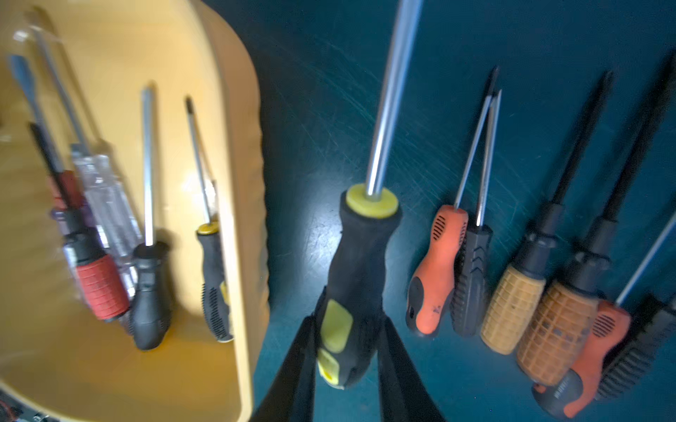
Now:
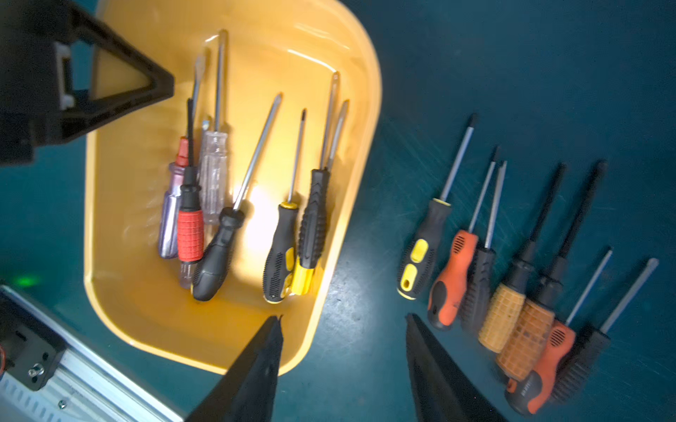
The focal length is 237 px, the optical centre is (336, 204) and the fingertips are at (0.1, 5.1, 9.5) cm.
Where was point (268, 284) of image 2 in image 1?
[211, 325]
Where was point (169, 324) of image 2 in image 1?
[118, 384]
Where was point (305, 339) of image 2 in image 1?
[242, 400]
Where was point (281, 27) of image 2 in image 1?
out of view
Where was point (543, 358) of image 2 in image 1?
[583, 354]
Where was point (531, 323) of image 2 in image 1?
[563, 316]
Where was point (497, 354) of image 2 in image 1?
[512, 355]
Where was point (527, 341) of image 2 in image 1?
[559, 341]
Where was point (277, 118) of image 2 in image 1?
[161, 118]
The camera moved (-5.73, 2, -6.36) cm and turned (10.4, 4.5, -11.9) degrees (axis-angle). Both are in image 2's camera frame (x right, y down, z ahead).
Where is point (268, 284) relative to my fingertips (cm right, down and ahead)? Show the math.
Same point in image 1: (211, 325)
Lens distortion: small
With the camera's turn undone = (211, 325) rotated by (-10.4, -4.5, 11.9) degrees = (139, 357)
Disparity in x = 139 - 268 = -129 px
Pixels from centre = 139 - 336 = -197 px
Depth = (focal length × move right - pixels from centre × move ahead) / disparity = (237 × (-5.73) - (-197) × (-6.36)) / (-129) = (-1358.01 - 1252.92) / (-129) = -2610.93 / (-129) = 20.2 cm
Right of the camera ≈ -5.8 cm
Down from the camera ≈ 6.4 cm
From the fingertips = (right, down, depth) - fingertips = (-5.8, 6.4, 20.2) - (0.1, 5.1, 9.5) = (-5.9, 1.3, 10.7) cm
Between the fingers? no
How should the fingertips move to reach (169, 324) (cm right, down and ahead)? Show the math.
Same point in image 1: (118, 384)
Lens distortion: small
With the camera's turn undone = (118, 384) rotated by (-10.4, -4.5, 11.9) degrees = (-10, 418)
Disparity in x = -10 - 169 = -179 px
Pixels from centre = -10 - 336 = -346 px
Depth = (focal length × move right - pixels from centre × move ahead) / disparity = (237 × (-5.73) - (-346) × (-6.36)) / (-179) = (-1358.01 - 2200.56) / (-179) = -3558.57 / (-179) = 19.9 cm
Right of the camera ≈ -14.1 cm
Down from the camera ≈ 9.4 cm
From the fingertips = (right, down, depth) - fingertips = (-14.1, 9.4, 19.9) - (0.1, 5.1, 9.5) = (-14.2, 4.3, 10.4) cm
Between the fingers? no
